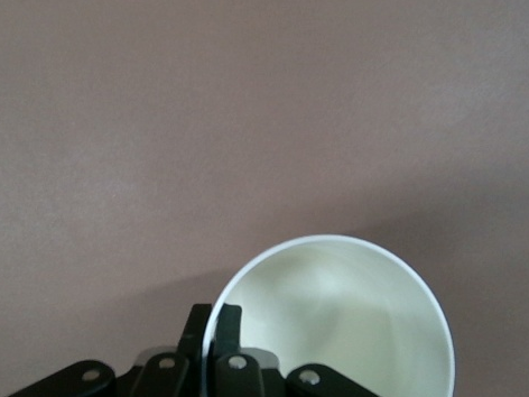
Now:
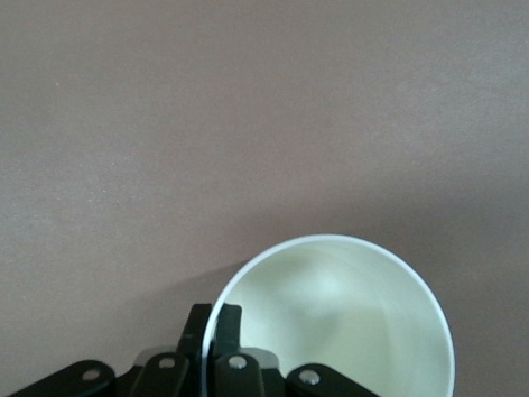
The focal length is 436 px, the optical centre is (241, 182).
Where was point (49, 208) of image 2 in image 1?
[67, 226]
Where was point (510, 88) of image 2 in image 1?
[456, 126]
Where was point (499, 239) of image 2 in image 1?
[443, 256]
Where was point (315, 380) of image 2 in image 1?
on the gripper
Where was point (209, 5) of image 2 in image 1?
[199, 55]
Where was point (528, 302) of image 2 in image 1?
[466, 309]
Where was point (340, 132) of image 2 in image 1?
[309, 164]
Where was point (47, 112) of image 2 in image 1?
[64, 146]
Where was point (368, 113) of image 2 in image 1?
[333, 148]
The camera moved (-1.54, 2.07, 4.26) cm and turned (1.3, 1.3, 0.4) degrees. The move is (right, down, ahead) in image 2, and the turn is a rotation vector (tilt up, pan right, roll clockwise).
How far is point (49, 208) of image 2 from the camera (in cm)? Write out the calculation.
Match in image 1: (67, 226)
Lens distortion: small
With the camera's turn undone = (67, 226) rotated by (-1.3, -1.3, -0.4) degrees = (55, 238)
Parallax in y = 238 − 208 = 30 px
Pixels from centre = 238 − 182 = 56 px
Depth = (focal length × move down − pixels from centre × move ahead) ÷ parallax = (436 × 2.07 − 56 × 4.26) ÷ 30 = (902.52 − 238.56) ÷ 30 = 663.96 ÷ 30 = 22.1 cm
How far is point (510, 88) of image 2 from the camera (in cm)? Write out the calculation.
Match in image 1: (456, 126)
Lens distortion: small
With the camera's turn undone = (456, 126) rotated by (-1.3, -1.3, -0.4) degrees = (443, 135)
Parallax in x = 443 − 510 = -67 px
Pixels from centre = 443 − 241 = 202 px
Depth = (focal length × move right − pixels from centre × move ahead) ÷ parallax = (436 × (-1.54) − 202 × 4.26) ÷ (-67) = (-671.44 − 860.52) ÷ (-67) = -1531.96 ÷ (-67) = 22.9 cm
